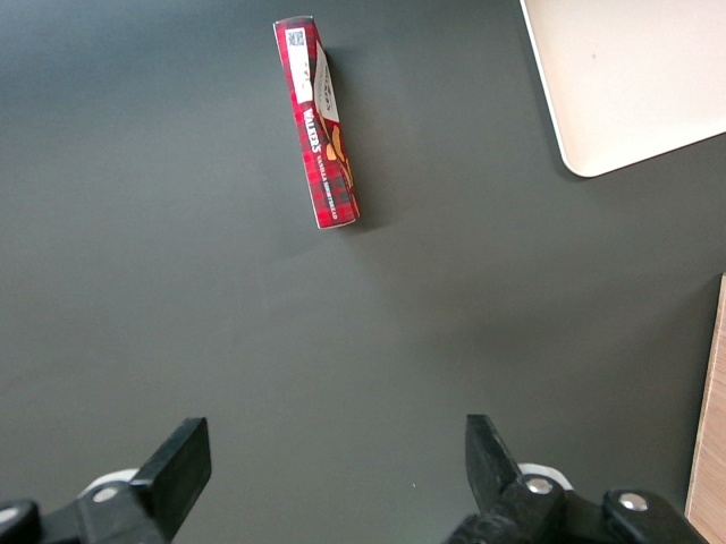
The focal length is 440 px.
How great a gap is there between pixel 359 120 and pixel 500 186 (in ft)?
0.638

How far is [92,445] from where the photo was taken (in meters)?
0.634

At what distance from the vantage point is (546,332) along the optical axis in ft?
1.884

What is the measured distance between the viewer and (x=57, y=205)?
578mm

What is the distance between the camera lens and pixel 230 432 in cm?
62.0

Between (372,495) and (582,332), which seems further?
(372,495)

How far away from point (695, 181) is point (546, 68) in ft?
0.759

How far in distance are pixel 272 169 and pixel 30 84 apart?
1.059 ft

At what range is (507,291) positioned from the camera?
56.8 centimetres

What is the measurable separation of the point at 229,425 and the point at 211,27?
0.521 meters

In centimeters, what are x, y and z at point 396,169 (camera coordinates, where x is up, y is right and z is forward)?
(13.6, 3.8, 55.2)

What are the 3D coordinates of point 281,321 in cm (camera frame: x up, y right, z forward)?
(-5.8, -11.3, 58.9)

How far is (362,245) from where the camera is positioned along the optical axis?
0.569 m

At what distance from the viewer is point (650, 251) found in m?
0.551

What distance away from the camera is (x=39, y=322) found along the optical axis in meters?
0.606

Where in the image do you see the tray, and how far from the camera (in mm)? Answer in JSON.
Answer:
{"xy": [635, 67], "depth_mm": 516}

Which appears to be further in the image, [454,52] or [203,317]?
[203,317]

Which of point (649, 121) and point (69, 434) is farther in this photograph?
point (69, 434)

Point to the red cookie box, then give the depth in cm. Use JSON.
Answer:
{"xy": [318, 126], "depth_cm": 45.2}
